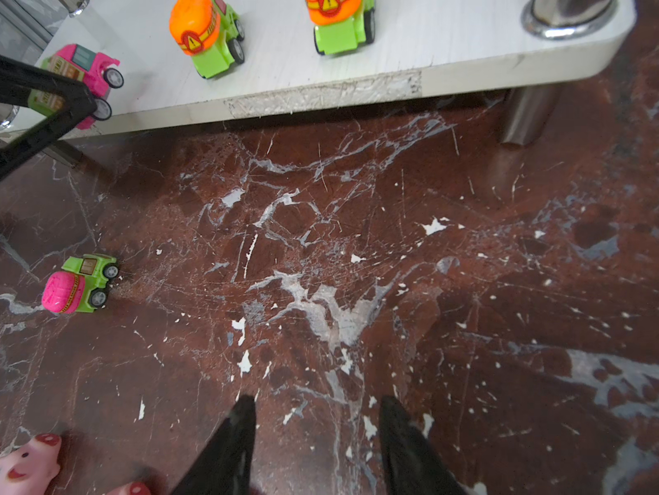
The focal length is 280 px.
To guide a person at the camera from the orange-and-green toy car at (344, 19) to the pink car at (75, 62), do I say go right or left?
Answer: left
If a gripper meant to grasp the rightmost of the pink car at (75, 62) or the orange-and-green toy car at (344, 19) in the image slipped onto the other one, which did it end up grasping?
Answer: the pink car
